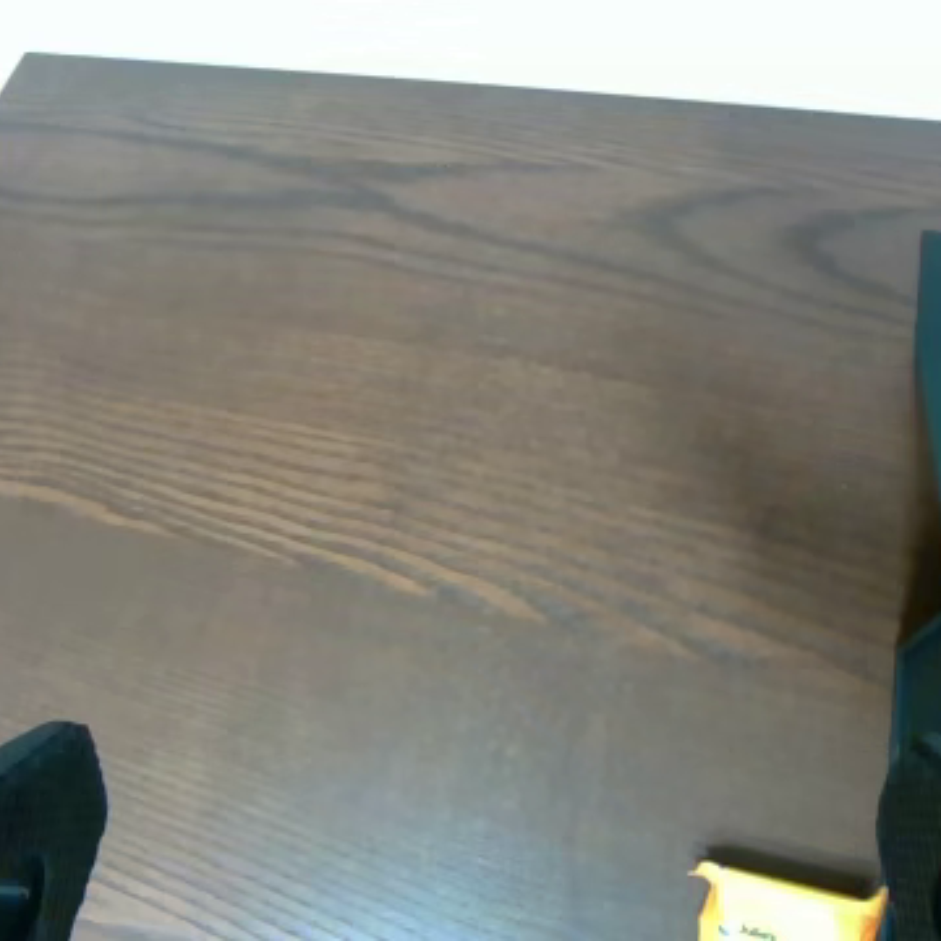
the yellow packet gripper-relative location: Right: 11 centimetres, down: 23 centimetres, forward: 16 centimetres.
